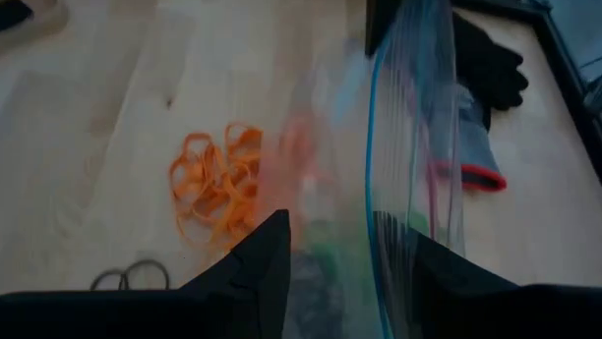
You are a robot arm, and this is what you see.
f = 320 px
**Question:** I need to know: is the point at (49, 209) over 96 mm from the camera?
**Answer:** Yes

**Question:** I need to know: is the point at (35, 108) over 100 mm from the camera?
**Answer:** Yes

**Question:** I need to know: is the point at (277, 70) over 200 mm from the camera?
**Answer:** Yes

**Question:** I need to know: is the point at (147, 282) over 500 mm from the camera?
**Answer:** No

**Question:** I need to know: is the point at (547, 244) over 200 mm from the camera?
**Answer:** Yes

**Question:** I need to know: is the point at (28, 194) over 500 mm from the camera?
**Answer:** No

